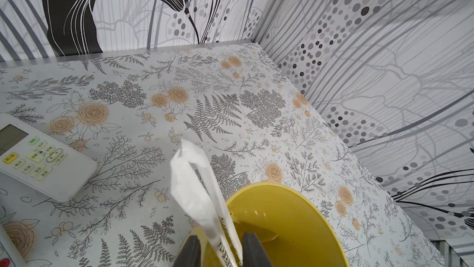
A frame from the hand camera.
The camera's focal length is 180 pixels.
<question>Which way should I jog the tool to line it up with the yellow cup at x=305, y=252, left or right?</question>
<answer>right</answer>
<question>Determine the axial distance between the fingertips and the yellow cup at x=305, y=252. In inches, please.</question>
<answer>1.7 inches</answer>
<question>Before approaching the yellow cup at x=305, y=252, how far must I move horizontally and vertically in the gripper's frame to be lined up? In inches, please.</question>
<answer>right: 3.1 inches, down: 3.0 inches</answer>
